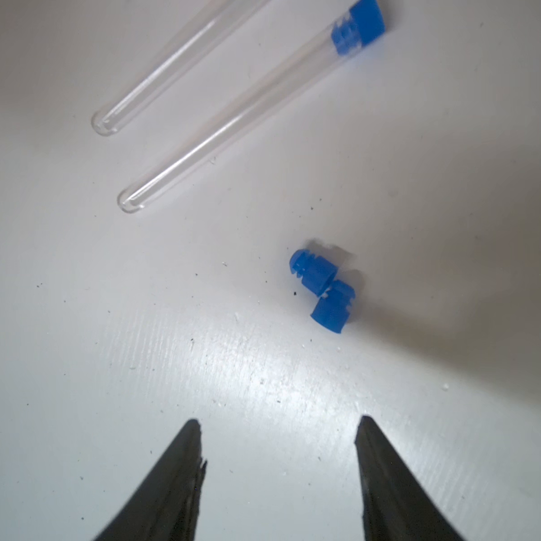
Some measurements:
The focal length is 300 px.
the test tube at (182, 57) in-plane end effector correction	5 centimeters left, 11 centimeters up
TCP correction for the blue stopper at (329, 314)	3 centimeters right, 0 centimeters up
remaining fingertip advance to the test tube at (182, 57)	14 centimeters
the blue stopper at (329, 314) approach-axis distance ahead of gripper	6 centimeters
